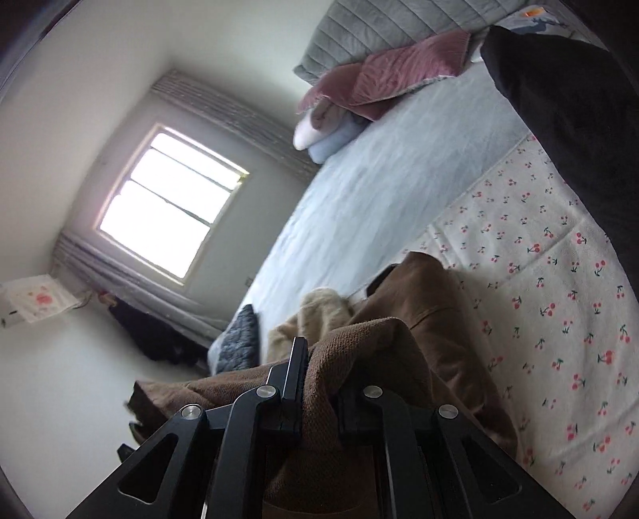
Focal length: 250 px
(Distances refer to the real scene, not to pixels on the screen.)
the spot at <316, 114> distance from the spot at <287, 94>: 98.8 cm
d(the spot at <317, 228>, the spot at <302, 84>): 151.3 cm
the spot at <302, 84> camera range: 154.8 cm
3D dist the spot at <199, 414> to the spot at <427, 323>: 23.8 cm
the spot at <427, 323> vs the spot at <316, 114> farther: the spot at <316, 114>
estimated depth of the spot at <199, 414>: 6.4 cm
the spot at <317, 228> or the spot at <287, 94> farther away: the spot at <287, 94>
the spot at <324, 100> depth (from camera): 109.0 cm
